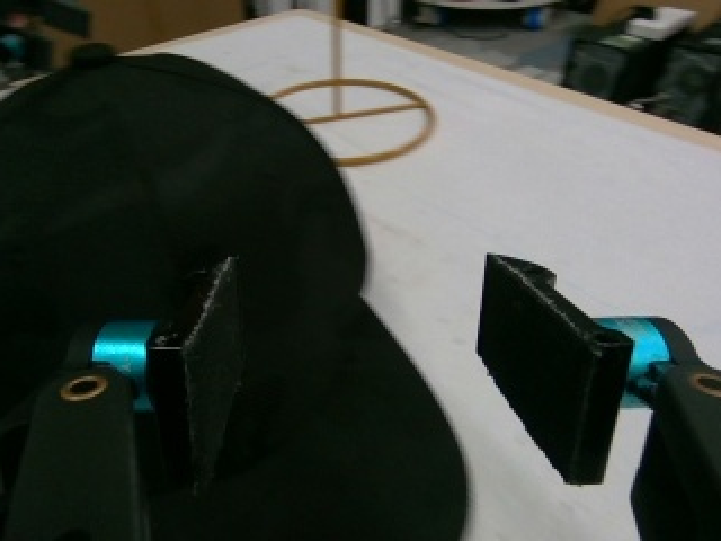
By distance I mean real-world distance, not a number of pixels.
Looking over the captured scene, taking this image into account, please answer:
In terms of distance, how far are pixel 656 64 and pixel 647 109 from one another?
0.13m

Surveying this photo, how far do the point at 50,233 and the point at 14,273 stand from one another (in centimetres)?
1.7

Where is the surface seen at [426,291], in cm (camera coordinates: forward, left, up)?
(26.3, -3.4, -1.1)

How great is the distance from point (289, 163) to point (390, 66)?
1.191ft

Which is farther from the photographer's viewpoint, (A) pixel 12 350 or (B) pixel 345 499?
(B) pixel 345 499

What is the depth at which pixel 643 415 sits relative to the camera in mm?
212

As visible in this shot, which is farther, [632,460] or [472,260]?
[472,260]

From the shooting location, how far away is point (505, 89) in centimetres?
46.1

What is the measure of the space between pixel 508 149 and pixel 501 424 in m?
0.24

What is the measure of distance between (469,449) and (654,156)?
28.3cm

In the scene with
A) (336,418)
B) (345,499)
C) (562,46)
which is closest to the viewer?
(345,499)

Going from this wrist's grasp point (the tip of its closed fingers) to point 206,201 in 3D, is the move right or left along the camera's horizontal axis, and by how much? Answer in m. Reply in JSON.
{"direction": "left", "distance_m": 0.052}

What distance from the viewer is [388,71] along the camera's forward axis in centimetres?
50.2

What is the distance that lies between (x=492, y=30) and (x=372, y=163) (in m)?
2.80

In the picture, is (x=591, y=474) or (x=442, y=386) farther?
(x=442, y=386)

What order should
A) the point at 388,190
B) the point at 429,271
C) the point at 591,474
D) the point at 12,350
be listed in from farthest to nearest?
the point at 388,190 → the point at 429,271 → the point at 12,350 → the point at 591,474

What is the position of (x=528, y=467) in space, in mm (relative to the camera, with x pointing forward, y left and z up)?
(192, -63, -75)

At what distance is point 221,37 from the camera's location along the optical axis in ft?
1.97

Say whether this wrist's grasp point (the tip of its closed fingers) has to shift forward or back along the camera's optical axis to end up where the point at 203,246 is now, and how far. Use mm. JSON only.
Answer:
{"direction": "forward", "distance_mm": 54}

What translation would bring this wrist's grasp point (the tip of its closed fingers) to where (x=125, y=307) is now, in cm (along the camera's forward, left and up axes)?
(4.3, 7.6, -0.6)

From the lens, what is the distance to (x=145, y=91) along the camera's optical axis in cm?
16.9

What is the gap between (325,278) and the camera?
7.84 inches

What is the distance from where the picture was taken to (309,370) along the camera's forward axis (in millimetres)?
195

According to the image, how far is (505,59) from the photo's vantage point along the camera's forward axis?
7.928ft

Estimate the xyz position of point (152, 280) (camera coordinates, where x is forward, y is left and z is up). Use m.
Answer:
(0.158, 0.070, -0.003)

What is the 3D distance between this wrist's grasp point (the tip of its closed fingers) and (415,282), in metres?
0.16

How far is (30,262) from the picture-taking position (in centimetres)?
14.8
